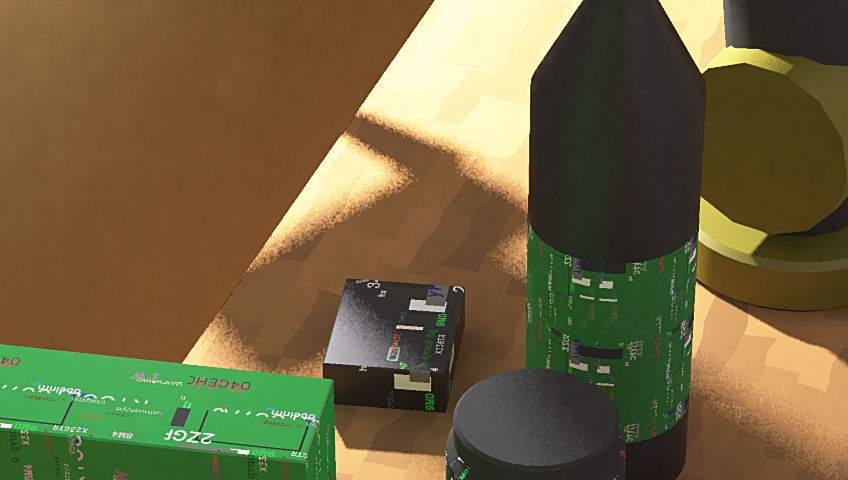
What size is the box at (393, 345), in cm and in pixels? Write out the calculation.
Real span ≈ 7.2 cm
Edges: (329, 340), (458, 350)
Span in pixels = √((458 - 329)² + (350 - 340)²) = 129 px
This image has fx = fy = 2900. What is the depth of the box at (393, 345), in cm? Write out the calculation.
Depth = focal length × real span / span in pixels = 2900 × 7.2 / 129 = 161.9 cm
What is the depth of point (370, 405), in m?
1.608
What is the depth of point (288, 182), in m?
2.585
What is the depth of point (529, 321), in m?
1.513
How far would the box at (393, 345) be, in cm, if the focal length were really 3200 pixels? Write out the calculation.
Depth = focal length × real span / span in pixels = 3200 × 7.2 / 129 = 178.6 cm
